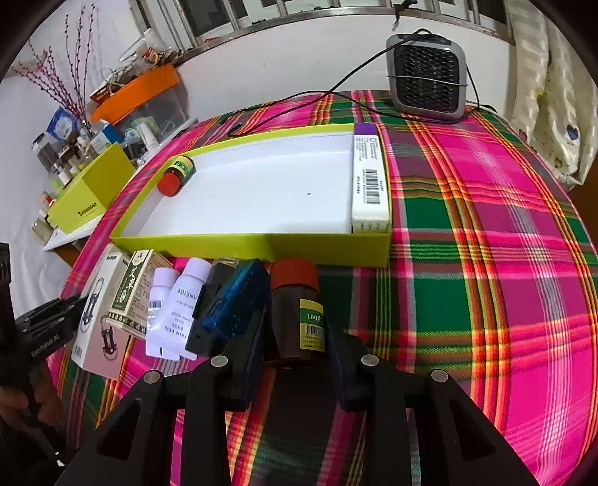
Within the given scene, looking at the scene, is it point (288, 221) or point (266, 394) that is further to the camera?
point (288, 221)

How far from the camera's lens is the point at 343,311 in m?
0.133

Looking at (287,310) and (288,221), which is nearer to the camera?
(287,310)

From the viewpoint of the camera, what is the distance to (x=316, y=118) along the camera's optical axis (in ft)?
1.012

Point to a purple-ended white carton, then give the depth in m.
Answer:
(368, 180), 0.139 m

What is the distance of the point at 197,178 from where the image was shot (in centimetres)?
26.9

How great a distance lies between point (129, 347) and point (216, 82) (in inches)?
28.49

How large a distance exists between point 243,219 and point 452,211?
178 mm

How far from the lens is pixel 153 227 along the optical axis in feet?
0.773

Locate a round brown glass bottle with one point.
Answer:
(297,318)

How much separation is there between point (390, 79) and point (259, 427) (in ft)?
1.353

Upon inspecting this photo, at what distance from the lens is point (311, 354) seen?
0.097 meters

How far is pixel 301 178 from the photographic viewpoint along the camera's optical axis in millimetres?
212

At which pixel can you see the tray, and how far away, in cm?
(262, 245), 14.9 cm

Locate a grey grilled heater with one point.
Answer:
(428,77)

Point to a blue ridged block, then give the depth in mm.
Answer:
(234, 303), 122 mm

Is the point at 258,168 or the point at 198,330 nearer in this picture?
the point at 198,330

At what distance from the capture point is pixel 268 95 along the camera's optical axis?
55.7 cm

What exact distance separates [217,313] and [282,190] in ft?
0.442

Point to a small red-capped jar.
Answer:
(176, 178)

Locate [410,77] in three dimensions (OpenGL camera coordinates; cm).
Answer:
(15.5, 24.7, -21.6)

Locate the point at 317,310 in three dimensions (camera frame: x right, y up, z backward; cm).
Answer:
(1.0, -2.6, -11.1)

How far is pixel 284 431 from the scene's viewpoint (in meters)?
0.099
